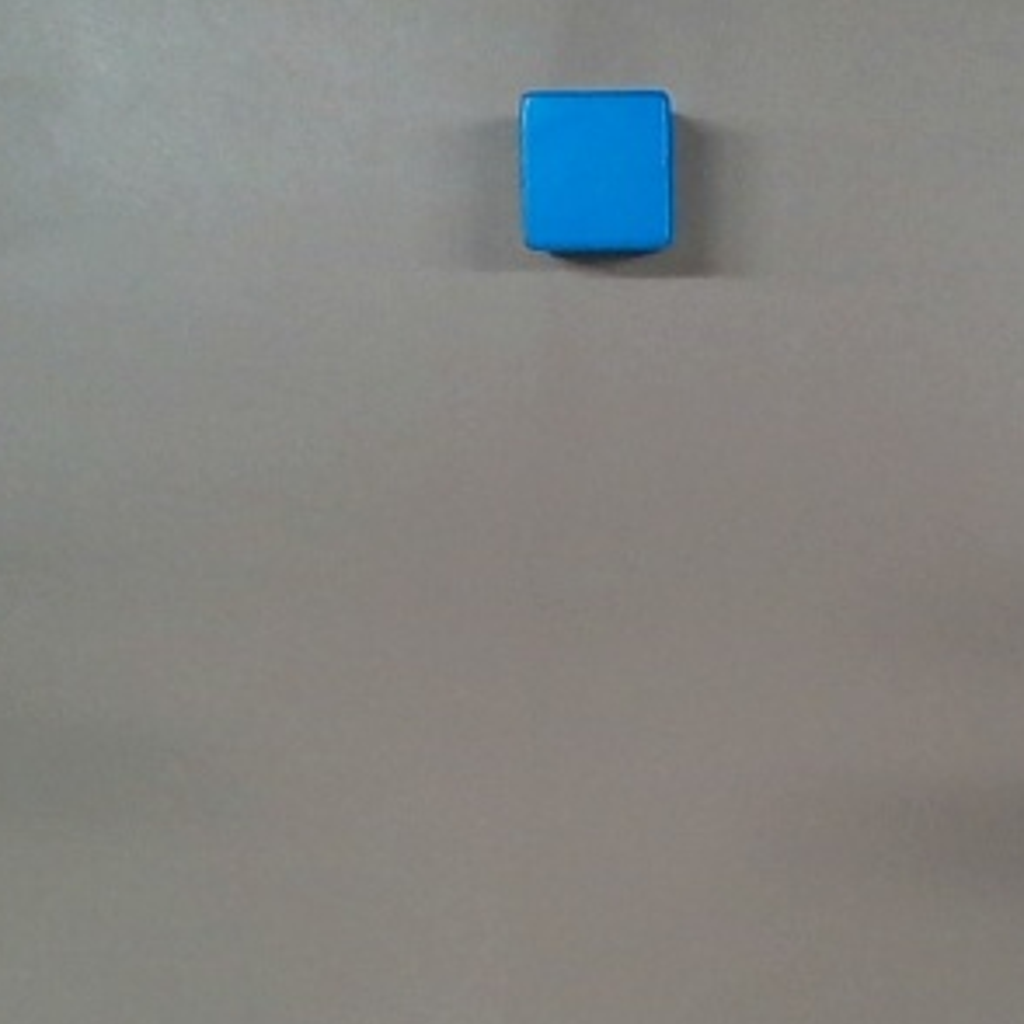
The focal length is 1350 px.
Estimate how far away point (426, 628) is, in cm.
53.0
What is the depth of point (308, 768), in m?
0.546
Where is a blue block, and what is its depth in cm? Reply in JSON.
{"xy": [593, 144], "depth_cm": 43.6}
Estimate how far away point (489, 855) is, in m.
0.553
